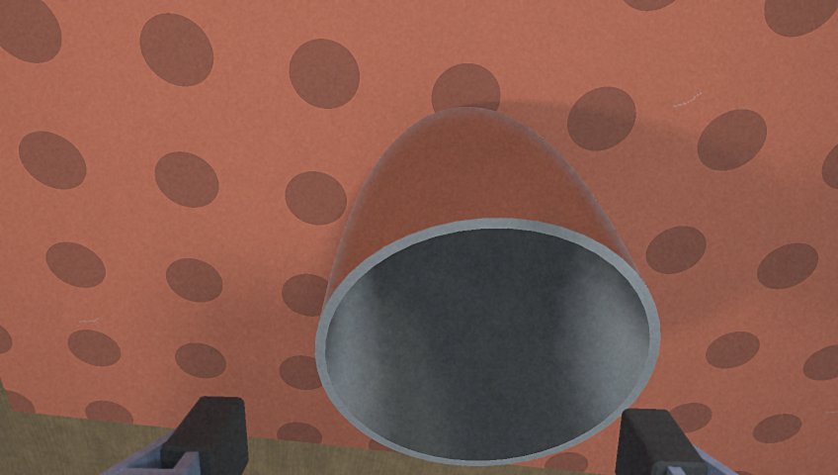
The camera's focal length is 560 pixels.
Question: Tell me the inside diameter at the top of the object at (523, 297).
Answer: ~0.080 m

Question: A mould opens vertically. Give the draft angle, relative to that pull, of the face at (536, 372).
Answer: ~2 deg

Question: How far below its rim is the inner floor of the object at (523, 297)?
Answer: ~0.103 m

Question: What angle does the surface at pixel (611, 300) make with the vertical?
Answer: ~2 deg

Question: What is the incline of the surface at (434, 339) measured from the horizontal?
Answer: ~84 deg

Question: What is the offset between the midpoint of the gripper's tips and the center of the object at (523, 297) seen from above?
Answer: ~0.023 m

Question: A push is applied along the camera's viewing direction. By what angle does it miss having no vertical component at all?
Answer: ~56 deg

